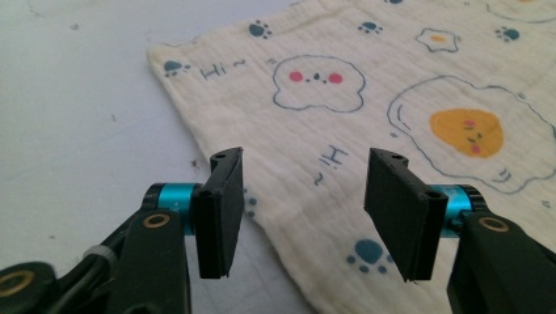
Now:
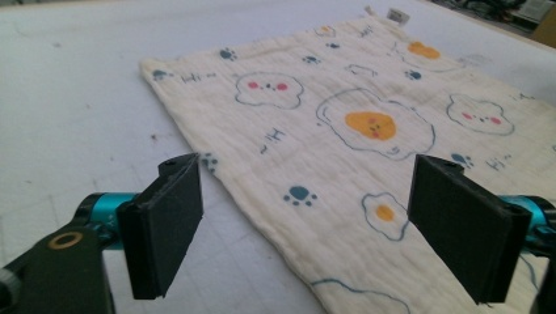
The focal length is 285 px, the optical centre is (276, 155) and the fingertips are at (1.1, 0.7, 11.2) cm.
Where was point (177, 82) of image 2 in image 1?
[195, 78]
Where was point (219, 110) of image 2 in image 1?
[252, 119]
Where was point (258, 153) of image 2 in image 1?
[312, 185]
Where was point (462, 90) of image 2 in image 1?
out of view
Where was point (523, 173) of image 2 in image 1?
out of view
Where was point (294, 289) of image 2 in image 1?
out of view
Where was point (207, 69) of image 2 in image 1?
[234, 56]
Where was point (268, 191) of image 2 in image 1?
[326, 248]
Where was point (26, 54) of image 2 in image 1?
[43, 42]
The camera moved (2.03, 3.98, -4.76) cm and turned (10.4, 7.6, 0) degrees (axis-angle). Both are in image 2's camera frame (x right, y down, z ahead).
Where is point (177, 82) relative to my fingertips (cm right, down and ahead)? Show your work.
In image 1: (195, 78)
Lens distortion: small
Corrected for the turn = (195, 78) rotated by (-10.4, -7.6, 0) degrees = (156, 129)
Parallax in y = 129 - 82 = 47 px
Pixels from centre = 129 - 155 = -26 px
Depth = (focal length · move down - pixels from centre · move ahead) / parallax = (285 · 3.98 - (-26) · (-4.76)) / 47 = (1134.3 - 123.76) / 47 = 1010.54 / 47 = 21.5 cm
Right of the camera ≈ -7.6 cm
Down from the camera ≈ -5.6 cm
From the fingertips = (right, down, depth) - fingertips = (-7.6, -5.6, 21.5) - (1.1, 0.7, 11.2) = (-8.7, -6.3, 10.3) cm
Between the fingers? no
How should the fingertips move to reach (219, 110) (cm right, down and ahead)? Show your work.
In image 1: (252, 119)
Lens distortion: small
Corrected for the turn = (252, 119) rotated by (-10.4, -7.6, 0) degrees = (213, 171)
Parallax in y = 171 - 110 = 61 px
Pixels from centre = 171 - 155 = 16 px
Depth = (focal length · move down - pixels from centre · move ahead) / parallax = (285 · 3.98 - 16 · (-4.76)) / 61 = (1134.3 - (-76.16)) / 61 = 1210.46 / 61 = 19.8 cm
Right of the camera = (x - centre x) · depth / focal length = (219 - 276) · 19.8 / 285 = -4.0 cm
Down from the camera = (y - centre y) · depth / focal length = (110 - 155) · 19.8 / 285 = -3.1 cm
From the fingertips = (right, down, depth) - fingertips = (-4.0, -3.1, 19.8) - (1.1, 0.7, 11.2) = (-5.1, -3.8, 8.6) cm
Between the fingers? no
